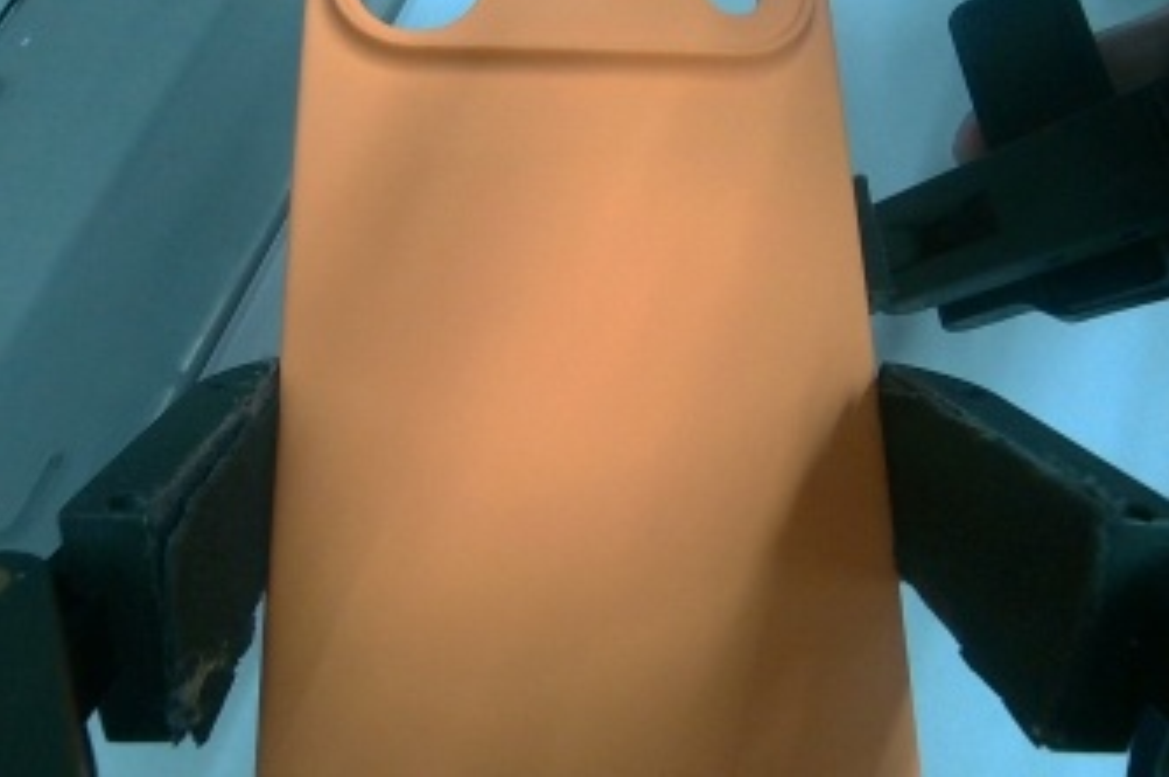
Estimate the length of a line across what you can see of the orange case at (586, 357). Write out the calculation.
True size ≈ 7.5 cm
Endpoints: (285, 357), (869, 357)
Size in pixels = 869 − 285 = 584 px
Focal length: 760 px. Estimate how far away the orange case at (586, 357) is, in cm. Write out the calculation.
Distance from the camera = focal length × true size ÷ size in pixels = 760 × 7.5 ÷ 584 = 9.8 cm
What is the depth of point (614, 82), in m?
0.107
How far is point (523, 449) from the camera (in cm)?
9.4
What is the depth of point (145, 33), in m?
0.191
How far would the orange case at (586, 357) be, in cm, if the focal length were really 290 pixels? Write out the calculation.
Distance from the camera = focal length × true size ÷ size in pixels = 290 × 7.5 ÷ 584 = 3.7 cm
